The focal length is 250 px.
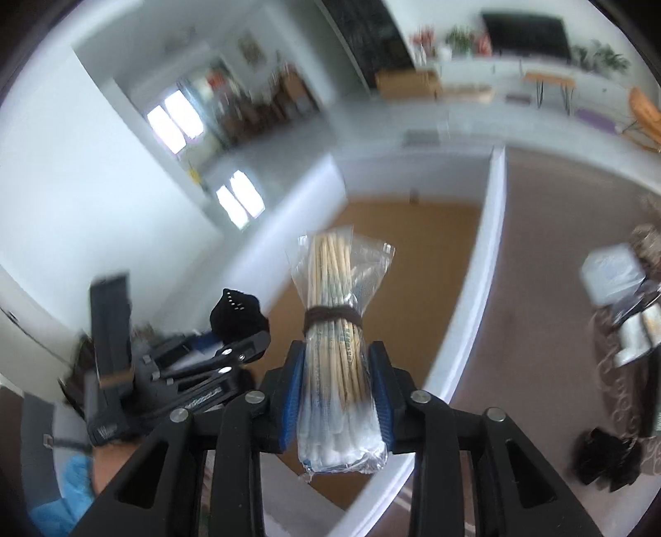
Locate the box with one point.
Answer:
(494, 231)

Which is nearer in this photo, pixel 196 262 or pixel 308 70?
pixel 196 262

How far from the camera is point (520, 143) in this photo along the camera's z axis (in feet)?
1.210

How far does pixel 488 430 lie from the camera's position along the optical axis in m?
0.058

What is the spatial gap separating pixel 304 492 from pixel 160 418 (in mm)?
176

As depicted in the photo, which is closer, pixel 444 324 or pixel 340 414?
pixel 340 414

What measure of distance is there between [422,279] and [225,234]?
2.186m

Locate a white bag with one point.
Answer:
(612, 269)

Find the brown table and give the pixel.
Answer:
(558, 264)

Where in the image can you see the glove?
(238,314)

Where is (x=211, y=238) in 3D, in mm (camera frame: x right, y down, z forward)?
(-1084, -393, 2036)

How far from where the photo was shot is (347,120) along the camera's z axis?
2623 mm

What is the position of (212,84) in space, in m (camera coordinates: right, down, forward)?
(-2.104, -3.434, 3.026)

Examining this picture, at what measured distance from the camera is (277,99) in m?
3.288

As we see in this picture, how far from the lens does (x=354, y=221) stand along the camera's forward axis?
429mm

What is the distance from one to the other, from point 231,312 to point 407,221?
11.26 inches

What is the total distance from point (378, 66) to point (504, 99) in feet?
5.290

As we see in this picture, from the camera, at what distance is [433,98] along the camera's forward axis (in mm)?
2010

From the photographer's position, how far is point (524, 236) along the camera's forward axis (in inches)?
10.36

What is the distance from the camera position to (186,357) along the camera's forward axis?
220mm

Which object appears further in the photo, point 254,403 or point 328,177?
point 328,177
